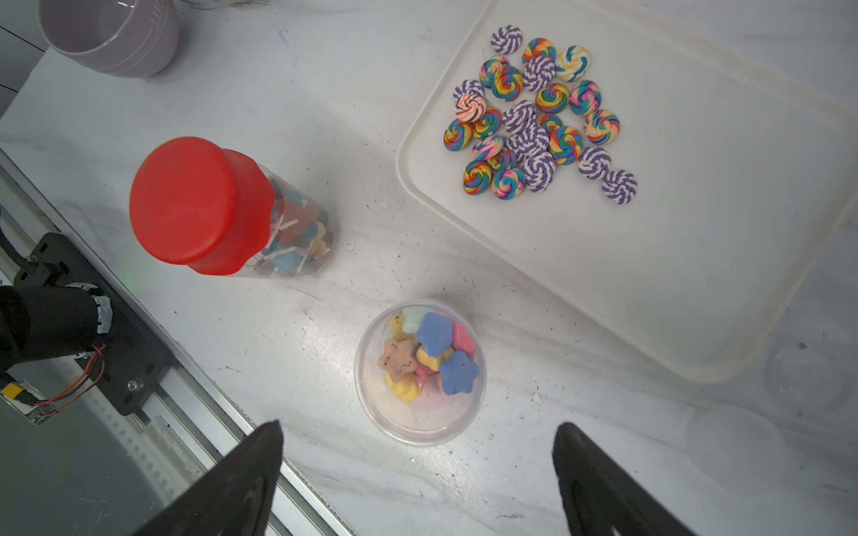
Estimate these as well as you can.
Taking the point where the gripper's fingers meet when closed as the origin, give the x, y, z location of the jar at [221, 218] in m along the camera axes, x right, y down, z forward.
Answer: -0.102, -0.075, 0.061
